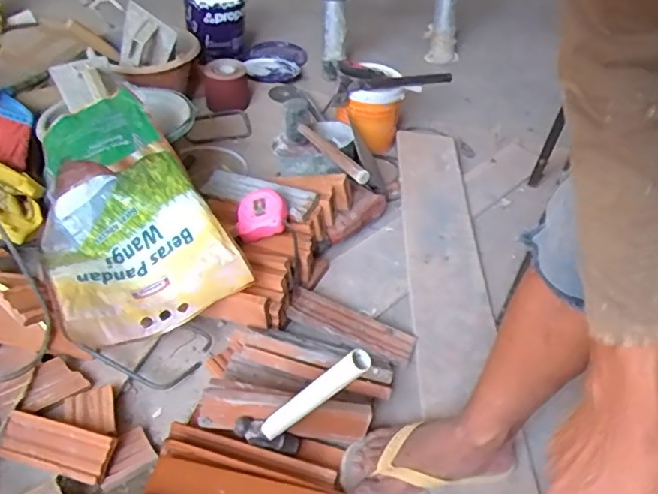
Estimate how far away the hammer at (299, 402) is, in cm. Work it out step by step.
Edge pixels: (246, 440), (372, 359)
True span across the line of sight: about 18.0 cm
Apparent span = sqrt((372 - 246)^2 + (440 - 359)^2) = 150 px
Focal length: about 570 px
Distance = focal length * true span / apparent span = 570 * 18.0 / 150 = 68.4 cm
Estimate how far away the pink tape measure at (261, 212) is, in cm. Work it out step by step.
Edge pixels: (258, 189), (258, 240)
True span across the line of sight: about 9.0 cm
Apparent span = 240 - 189 = 51 px
Distance = focal length * true span / apparent span = 570 * 9.0 / 51 = 100.6 cm
